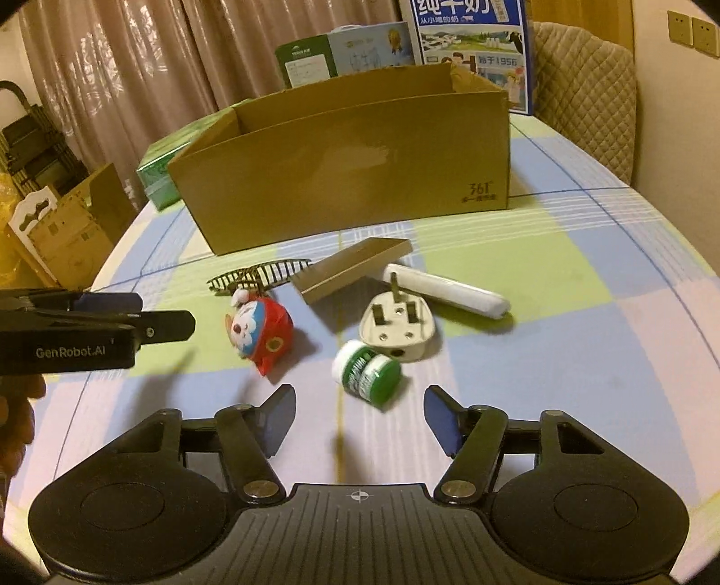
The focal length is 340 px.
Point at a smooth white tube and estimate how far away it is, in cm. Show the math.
Pixel: (446, 290)
Edges: (382, 272), (509, 310)
Span in pixels = √((509 − 382)² + (310 − 272)²) = 133 px
Physical span ≈ 9.2 cm
Depth = focal length × physical span / span in pixels = 340 × 9.2 / 133 = 23.5 cm
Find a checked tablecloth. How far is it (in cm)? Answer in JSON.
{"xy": [585, 279], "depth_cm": 23.4}
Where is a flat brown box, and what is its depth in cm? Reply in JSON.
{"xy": [353, 272], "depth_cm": 23.1}
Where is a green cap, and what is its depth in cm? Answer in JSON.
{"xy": [367, 371], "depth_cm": 19.1}
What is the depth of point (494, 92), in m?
0.225
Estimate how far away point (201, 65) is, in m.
1.064
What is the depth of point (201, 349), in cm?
27.2
